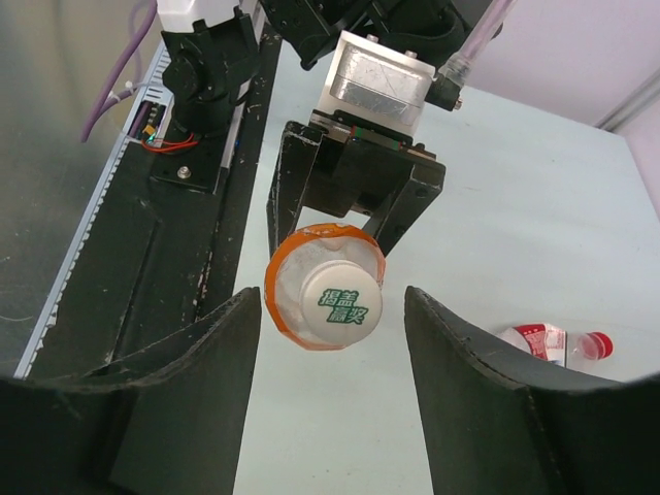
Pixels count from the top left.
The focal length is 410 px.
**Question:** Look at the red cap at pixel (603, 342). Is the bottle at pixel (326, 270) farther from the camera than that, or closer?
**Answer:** closer

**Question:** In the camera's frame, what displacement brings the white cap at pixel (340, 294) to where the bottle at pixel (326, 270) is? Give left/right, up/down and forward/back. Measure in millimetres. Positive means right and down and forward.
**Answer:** (-5, -9, -1)

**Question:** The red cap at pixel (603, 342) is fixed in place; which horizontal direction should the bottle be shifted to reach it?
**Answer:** right

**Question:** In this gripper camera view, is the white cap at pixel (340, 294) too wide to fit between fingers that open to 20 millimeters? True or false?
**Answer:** True

